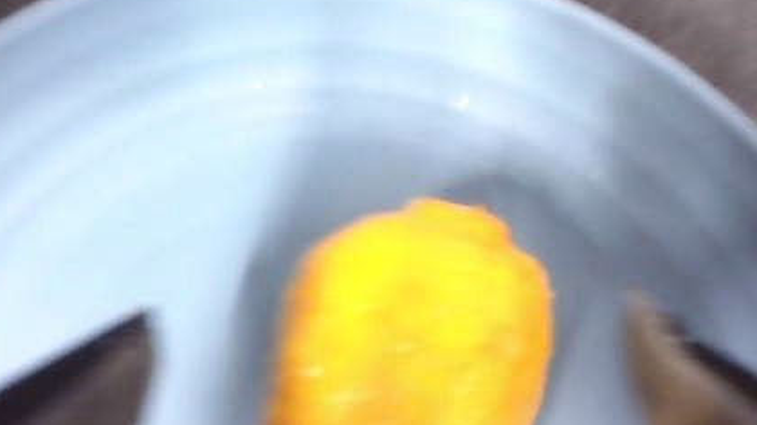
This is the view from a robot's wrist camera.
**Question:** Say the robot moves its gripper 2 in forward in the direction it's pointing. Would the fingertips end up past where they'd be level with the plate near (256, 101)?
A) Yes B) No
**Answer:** A)

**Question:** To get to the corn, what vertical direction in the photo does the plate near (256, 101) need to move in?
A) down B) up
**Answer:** A)

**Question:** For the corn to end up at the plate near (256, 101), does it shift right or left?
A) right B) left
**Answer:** B)

